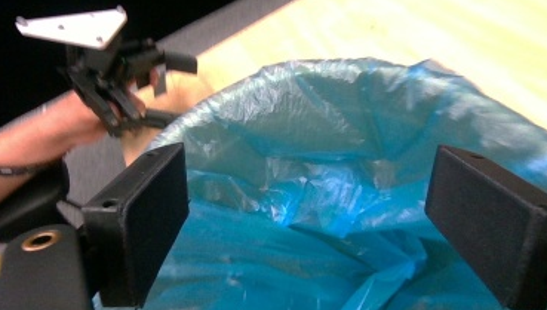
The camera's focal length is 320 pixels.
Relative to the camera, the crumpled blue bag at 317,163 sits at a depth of 19.4 cm.
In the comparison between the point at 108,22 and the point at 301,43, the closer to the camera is the point at 108,22.
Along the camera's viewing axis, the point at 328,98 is 17.3 cm out.
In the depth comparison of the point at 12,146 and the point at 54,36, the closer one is the point at 54,36.
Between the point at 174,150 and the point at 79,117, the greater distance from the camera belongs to the point at 79,117.
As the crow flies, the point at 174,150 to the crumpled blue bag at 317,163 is 11.6 cm.
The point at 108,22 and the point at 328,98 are 26.7 cm apart.
